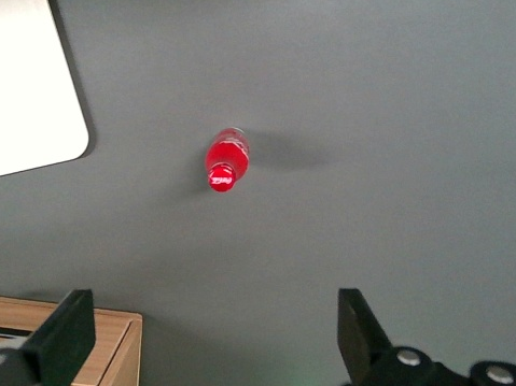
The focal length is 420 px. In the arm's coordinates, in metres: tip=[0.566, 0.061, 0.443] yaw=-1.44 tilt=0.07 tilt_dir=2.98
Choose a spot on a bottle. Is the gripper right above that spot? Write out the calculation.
Bottle: pixel (226, 161)
Going straight down, the gripper lands at: (237, 137)
Gap right in the picture ≈ -0.010 m
Gap up in the picture ≈ -0.015 m
Picture right, in the arm's axes = (cos(yaw), sin(yaw)) = (cos(-1.44), sin(-1.44)) = (0.130, -0.991)
Picture up, in the arm's axes = (-sin(yaw), cos(yaw)) = (0.991, 0.130)
Move = gap right × picture right + gap up × picture up = -0.010 × (0.130, -0.991) + (-0.015) × (0.991, 0.130) = (-0.016, 0.008) m
New position = tip + move = (0.566, 0.061) + (-0.016, 0.008) = (0.550, 0.069) m
Length of the move = √((-0.016)² + 0.008²) = 0.018 m
Lined up (within 0.02 m)? 0.018 < 0.02, so yes
